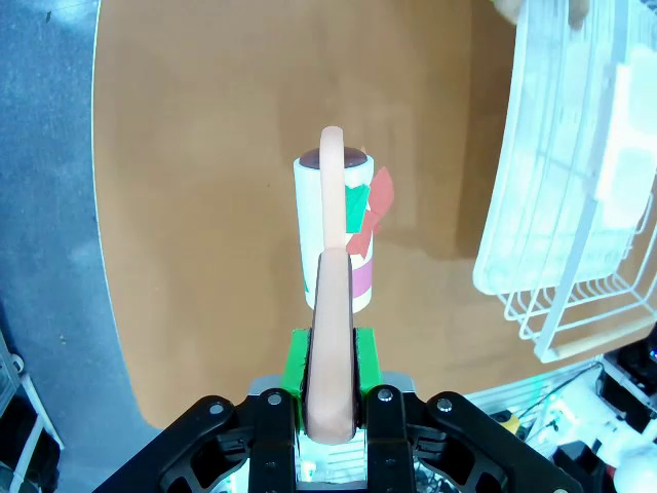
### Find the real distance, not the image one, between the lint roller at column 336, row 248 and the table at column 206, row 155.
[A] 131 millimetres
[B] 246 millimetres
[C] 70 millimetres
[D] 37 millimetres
B

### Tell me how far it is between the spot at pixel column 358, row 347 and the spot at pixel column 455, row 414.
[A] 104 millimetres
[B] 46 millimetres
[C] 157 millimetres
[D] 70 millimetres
B

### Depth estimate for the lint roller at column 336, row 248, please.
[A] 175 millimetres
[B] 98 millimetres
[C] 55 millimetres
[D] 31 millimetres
A

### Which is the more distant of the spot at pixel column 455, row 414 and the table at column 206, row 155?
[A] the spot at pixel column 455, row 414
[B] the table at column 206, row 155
B

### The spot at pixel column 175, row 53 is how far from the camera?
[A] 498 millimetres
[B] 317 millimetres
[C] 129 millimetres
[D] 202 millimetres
B

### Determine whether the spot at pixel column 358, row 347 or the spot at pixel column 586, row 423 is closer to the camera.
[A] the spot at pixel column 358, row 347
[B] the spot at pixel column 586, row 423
A

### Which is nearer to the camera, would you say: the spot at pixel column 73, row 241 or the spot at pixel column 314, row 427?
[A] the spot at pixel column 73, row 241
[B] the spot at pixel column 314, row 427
B

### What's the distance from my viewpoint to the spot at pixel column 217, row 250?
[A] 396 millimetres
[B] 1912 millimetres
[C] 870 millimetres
A

